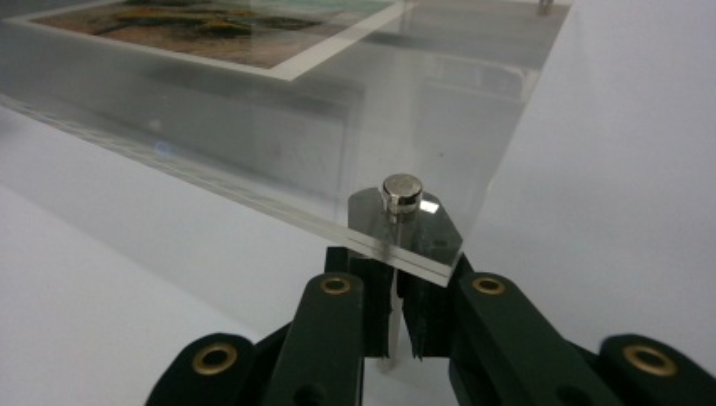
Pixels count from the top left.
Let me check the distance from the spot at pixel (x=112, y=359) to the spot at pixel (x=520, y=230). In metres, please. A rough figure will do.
0.16 metres
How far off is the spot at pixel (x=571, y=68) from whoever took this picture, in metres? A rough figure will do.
0.20 metres
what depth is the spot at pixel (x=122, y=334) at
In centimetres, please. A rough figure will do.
13 centimetres
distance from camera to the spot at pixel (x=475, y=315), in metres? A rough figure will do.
0.06 metres
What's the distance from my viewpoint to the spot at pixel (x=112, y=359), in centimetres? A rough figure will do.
13 centimetres
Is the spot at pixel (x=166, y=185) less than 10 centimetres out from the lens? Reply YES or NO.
NO
